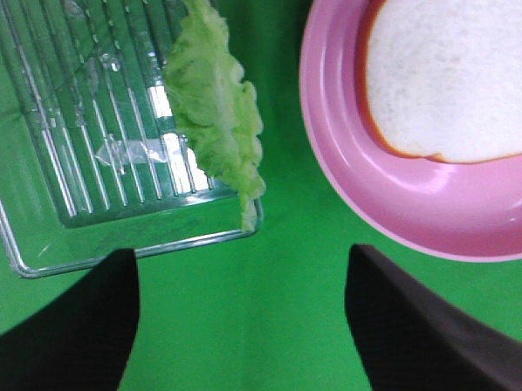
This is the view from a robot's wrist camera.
how much do we translate the arm in the plane normal to the approach direction to target the bread slice at (x=439, y=57)
Give it in mm. -> 105 millimetres right, 44 millimetres up.
How far forward until the jaws are level with the bread slice at (x=439, y=57)? Give it in mm. -> 127 millimetres.
